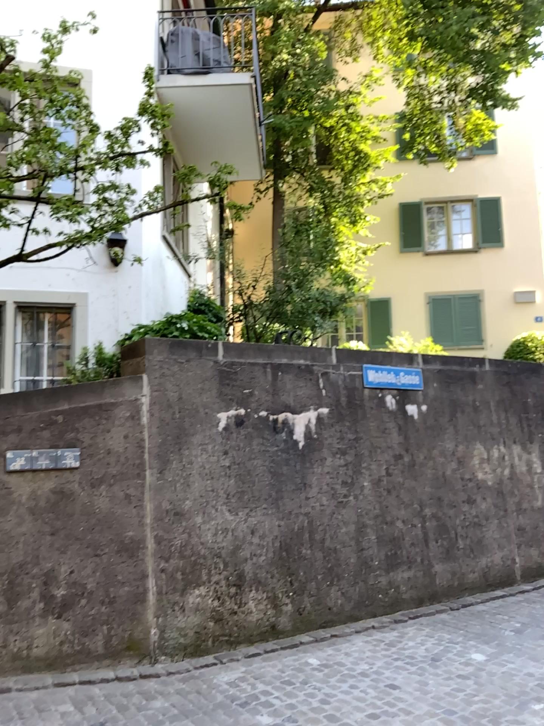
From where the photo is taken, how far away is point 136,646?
3797 millimetres

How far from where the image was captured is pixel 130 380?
4.14 metres

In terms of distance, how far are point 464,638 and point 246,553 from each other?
5.72 ft

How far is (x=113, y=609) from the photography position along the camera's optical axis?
376cm

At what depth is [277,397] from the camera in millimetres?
4848

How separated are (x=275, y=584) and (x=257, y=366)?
5.40 ft

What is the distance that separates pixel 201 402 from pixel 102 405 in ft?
2.41

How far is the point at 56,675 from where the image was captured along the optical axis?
11.5 ft

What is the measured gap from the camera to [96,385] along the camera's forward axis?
400cm

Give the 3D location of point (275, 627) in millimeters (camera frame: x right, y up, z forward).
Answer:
(12, -1935, 4426)

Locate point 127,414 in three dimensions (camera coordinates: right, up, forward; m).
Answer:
(-0.97, -0.36, 4.06)

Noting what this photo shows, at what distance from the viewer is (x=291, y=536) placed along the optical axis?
4699 mm

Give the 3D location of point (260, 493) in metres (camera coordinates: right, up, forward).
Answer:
(-0.09, -1.00, 4.59)

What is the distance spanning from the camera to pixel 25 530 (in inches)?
142

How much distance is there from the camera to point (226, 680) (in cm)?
360

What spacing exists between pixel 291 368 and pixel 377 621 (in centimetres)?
211
